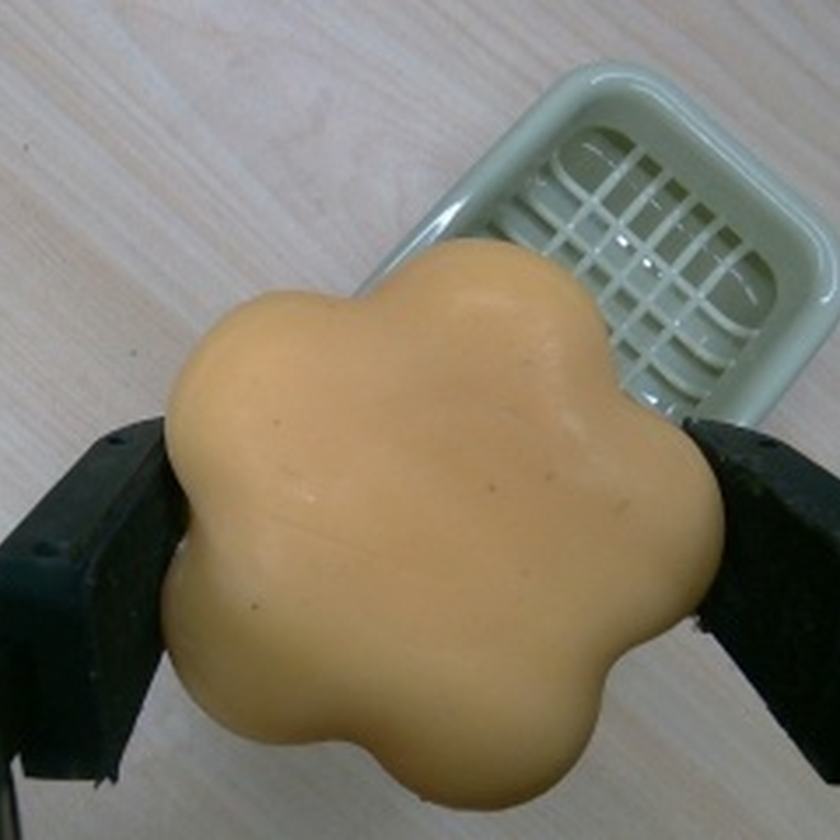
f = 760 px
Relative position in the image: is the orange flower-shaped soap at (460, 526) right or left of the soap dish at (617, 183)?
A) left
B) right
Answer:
A)
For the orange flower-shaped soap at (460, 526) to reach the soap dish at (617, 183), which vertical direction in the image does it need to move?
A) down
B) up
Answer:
B)
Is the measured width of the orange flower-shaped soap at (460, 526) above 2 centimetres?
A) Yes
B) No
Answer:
A)
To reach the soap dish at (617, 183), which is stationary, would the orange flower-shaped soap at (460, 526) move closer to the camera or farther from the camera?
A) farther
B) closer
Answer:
A)
